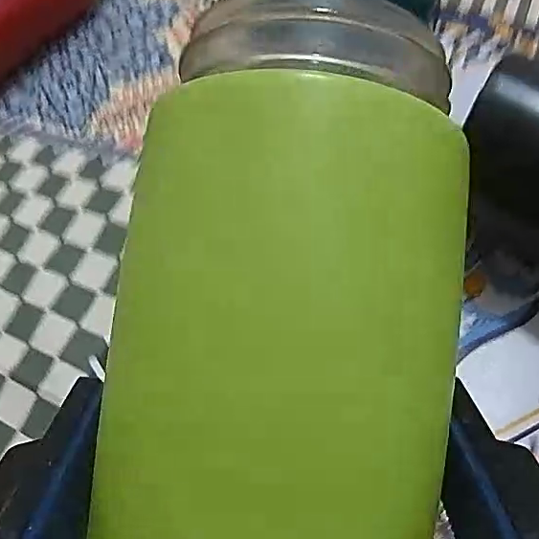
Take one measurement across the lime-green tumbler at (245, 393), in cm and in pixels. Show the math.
Physical span: about 5.6 cm
Endpoints: (107, 378), (447, 417)
Span in the image = sqrt((447 - 107)^2 + (417 - 378)^2) = 342 px
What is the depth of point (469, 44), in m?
0.259
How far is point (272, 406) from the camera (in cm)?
8.2
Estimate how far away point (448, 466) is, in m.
0.095
